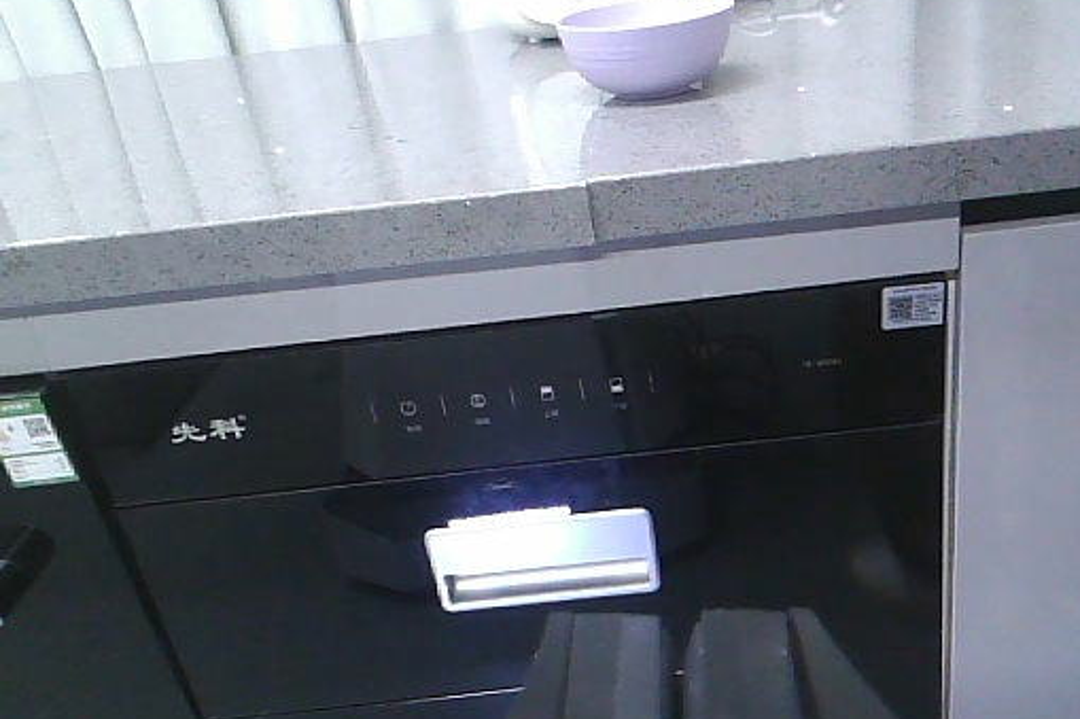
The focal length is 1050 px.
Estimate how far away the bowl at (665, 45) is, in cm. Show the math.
Physical size ≈ 11.8 cm
Opposite edges: (569, 62), (728, 35)
Apparent size = √((728 - 569)² + (62 - 35)²) = 161 px
Depth = focal length · physical size / apparent size = 1050 · 11.8 / 161 = 77.0 cm
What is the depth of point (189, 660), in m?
0.812
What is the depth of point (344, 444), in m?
0.723
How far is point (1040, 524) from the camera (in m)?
0.764
